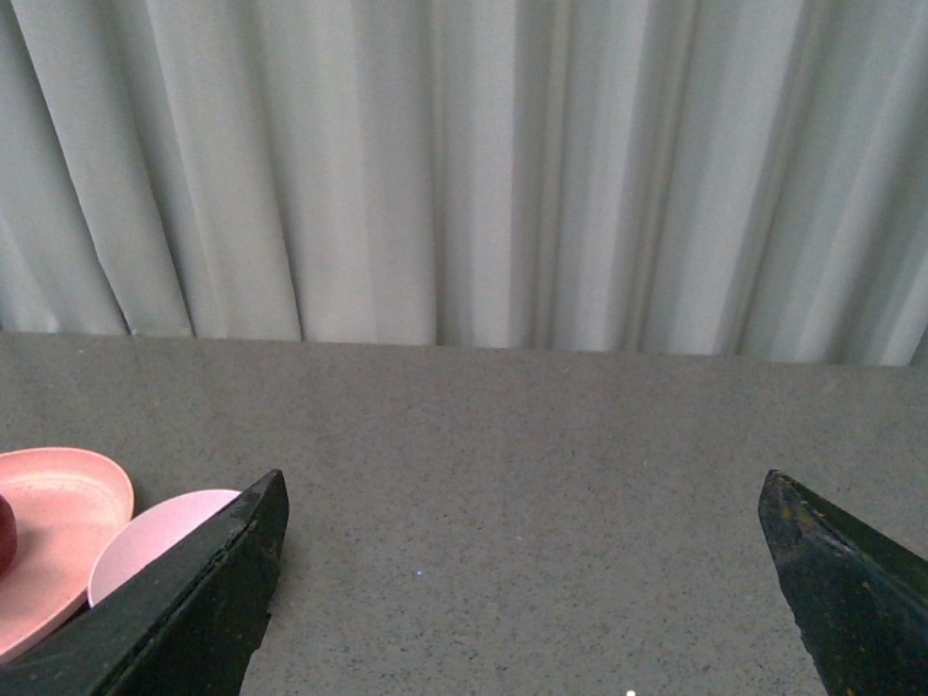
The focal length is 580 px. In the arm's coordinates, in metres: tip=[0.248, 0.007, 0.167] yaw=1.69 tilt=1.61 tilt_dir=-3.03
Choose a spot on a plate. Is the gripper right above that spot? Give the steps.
Plate: pixel (163, 525)
Going straight down, the gripper lands: below the image
Offset right in the image ≈ -0.242 m
Offset up in the image ≈ 0.242 m
Image right, in the arm's axes = (cos(yaw), sin(yaw)) = (cos(1.69), sin(1.69)) = (-0.119, 0.993)
Image up, in the arm's axes = (-sin(yaw), cos(yaw)) = (-0.993, -0.119)
Move = offset right × image right + offset up × image up = -0.242 × (-0.119, 0.993) + 0.242 × (-0.993, -0.119) = (-0.212, -0.269) m
Target = tip + move = (0.248, 0.007) + (-0.212, -0.269) = (0.036, -0.262) m
Length of the move = √((-0.212)² + (-0.269)²) = 0.342 m
Lined up (within 0.02 m)? 0.342 ≥ 0.02, so no
